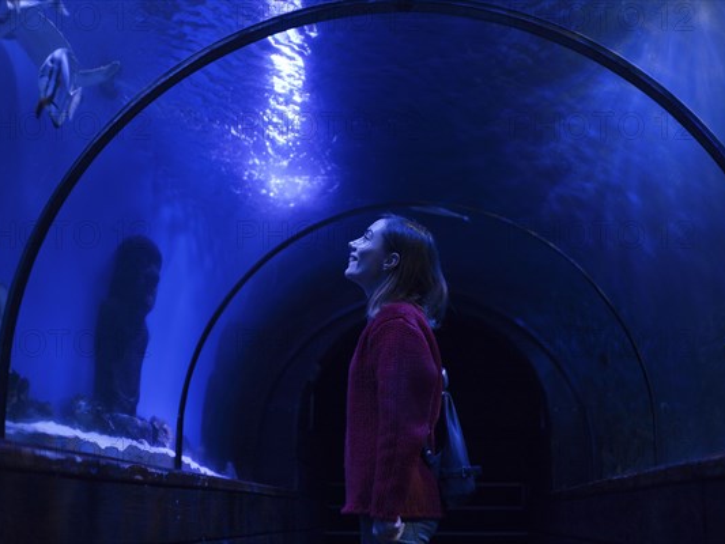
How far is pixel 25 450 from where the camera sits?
4.15 meters

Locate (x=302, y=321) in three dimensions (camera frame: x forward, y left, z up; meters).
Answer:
(16.13, 0.93, -0.77)

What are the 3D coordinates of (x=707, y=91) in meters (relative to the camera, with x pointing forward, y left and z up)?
(8.56, -2.85, 1.48)

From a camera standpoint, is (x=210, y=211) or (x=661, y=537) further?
(x=210, y=211)

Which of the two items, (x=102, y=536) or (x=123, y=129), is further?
(x=123, y=129)

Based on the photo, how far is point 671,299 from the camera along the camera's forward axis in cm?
1149

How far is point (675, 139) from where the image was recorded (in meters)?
9.53

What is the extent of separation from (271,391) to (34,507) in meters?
12.2

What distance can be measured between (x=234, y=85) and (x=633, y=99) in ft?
12.1

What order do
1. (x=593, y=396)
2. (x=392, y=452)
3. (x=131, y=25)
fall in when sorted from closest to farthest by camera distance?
(x=392, y=452) < (x=131, y=25) < (x=593, y=396)

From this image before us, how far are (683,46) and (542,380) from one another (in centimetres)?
902

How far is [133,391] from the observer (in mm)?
11119

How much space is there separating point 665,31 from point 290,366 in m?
9.54

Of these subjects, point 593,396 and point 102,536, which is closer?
point 102,536

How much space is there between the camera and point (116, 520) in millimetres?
5376

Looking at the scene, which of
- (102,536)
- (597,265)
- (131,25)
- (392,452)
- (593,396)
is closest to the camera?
(392,452)

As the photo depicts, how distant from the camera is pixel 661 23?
27.6ft

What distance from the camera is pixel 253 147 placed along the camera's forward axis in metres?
10.9

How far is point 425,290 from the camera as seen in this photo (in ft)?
14.5

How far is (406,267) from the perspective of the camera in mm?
4409

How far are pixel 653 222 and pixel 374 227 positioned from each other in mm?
7103

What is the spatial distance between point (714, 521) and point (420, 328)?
5.19 ft

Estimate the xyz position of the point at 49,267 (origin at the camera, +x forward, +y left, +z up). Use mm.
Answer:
(8824, 2645, 40)
